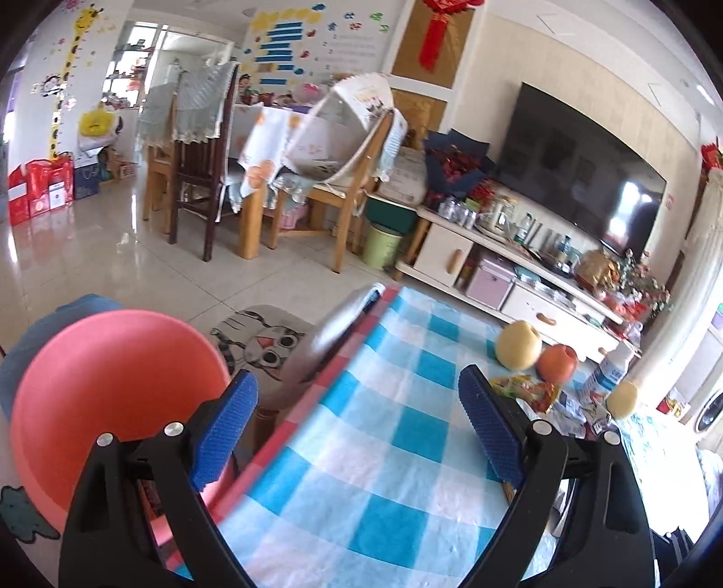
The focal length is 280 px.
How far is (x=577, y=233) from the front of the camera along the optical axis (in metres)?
1.31

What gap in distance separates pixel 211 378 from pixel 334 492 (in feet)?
0.45

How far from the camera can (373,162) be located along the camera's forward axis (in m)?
1.22

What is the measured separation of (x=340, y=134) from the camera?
3.930 feet

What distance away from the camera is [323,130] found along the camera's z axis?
119.0cm

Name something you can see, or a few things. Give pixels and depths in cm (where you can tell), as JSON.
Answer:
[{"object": "cat-print stool", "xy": [262, 343], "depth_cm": 55.5}, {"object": "red-yellow snack wrapper", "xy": [528, 391], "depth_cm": 30.1}, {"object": "pink bucket", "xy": [113, 384]}, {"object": "blue-checked table", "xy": [384, 452], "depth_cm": 22.6}]

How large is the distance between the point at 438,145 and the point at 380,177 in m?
0.41

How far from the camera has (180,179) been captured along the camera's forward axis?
3.660ft

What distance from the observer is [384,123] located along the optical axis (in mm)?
1089

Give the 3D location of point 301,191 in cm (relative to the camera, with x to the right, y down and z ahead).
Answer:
(-28.5, -52.9, 132.7)

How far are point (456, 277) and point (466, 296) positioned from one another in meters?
0.12

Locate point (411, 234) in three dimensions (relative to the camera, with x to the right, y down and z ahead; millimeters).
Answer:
(315, -353, 1561)

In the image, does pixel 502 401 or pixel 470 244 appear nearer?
pixel 502 401

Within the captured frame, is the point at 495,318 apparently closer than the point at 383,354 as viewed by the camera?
No

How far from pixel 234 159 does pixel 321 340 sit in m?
1.11

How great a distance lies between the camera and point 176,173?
1095 mm

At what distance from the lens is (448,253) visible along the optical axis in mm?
1418

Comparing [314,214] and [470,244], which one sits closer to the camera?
[470,244]
